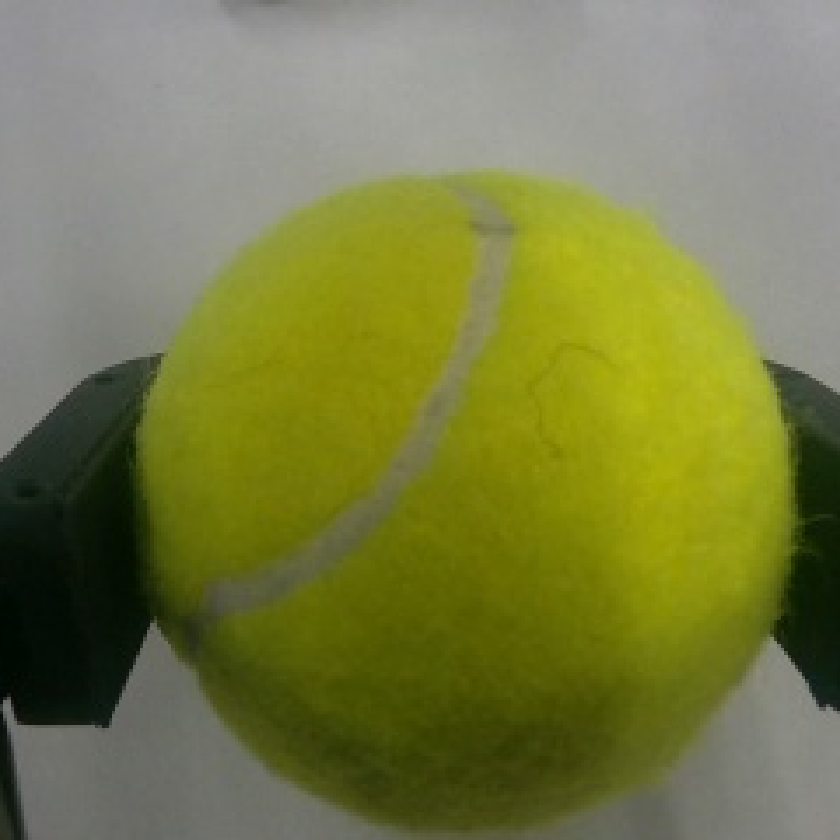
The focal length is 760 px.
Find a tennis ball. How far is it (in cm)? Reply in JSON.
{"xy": [463, 467], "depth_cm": 6.4}
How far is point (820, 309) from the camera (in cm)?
12.1
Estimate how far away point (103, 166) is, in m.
0.130
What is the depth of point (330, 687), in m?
0.066
